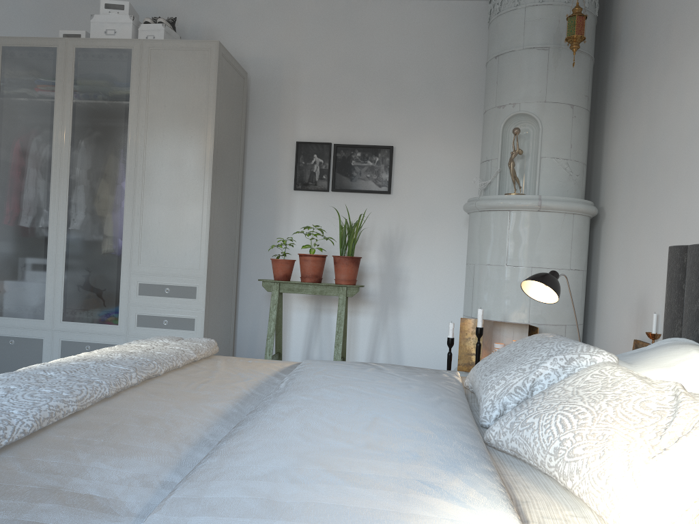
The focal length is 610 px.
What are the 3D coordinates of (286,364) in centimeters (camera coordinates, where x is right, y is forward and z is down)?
(-23, 219, 33)

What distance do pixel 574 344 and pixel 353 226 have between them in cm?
229

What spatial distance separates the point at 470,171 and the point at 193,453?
3.37m

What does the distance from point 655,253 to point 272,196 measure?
2.53m

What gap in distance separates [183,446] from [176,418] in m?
0.17

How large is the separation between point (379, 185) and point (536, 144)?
1148 millimetres

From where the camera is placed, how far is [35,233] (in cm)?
627

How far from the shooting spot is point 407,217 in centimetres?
420

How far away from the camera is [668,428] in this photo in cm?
100

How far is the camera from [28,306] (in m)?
6.16

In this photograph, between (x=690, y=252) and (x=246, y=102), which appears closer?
(x=690, y=252)

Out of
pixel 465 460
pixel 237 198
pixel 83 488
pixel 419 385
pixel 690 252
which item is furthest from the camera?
pixel 237 198

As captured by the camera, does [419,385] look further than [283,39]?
No

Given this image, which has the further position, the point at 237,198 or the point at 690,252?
the point at 237,198

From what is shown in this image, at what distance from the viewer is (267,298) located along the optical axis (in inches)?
170

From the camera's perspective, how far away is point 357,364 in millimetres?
1927

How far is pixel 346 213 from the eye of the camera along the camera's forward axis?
425cm

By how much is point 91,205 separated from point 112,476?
5661 millimetres

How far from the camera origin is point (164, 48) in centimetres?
360

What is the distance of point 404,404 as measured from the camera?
136 cm

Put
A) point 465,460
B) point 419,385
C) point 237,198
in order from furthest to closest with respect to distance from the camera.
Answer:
point 237,198 > point 419,385 > point 465,460

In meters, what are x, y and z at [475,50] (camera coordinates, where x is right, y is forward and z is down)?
(0.86, 4.14, -1.52)

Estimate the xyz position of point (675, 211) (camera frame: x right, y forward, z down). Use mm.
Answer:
(1387, 2576, -264)
